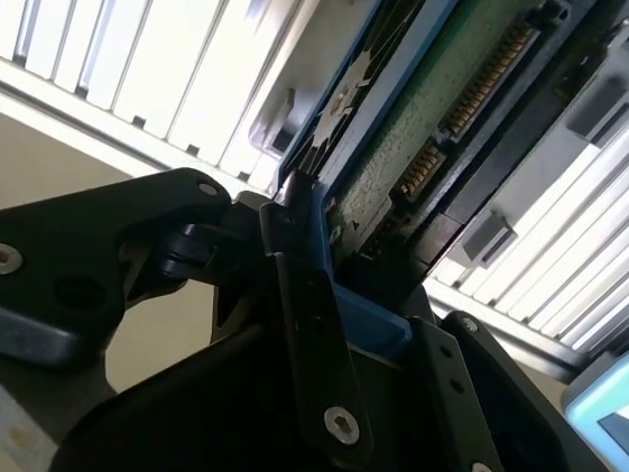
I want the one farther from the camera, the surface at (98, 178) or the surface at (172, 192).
The surface at (98, 178).
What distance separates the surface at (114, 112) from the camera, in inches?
Approx. 12.4 in.
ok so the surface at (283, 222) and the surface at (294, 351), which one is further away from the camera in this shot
The surface at (283, 222).
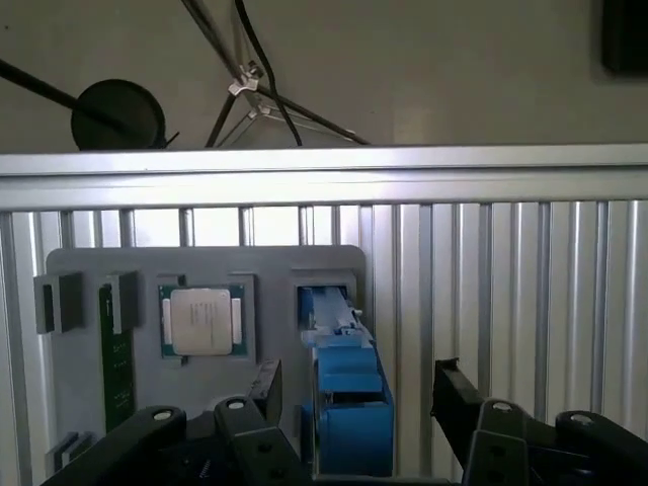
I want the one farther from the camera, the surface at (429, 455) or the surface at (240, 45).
The surface at (240, 45).
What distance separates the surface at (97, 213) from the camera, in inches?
Approx. 10.7 in.
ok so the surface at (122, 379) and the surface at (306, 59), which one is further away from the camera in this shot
The surface at (306, 59).
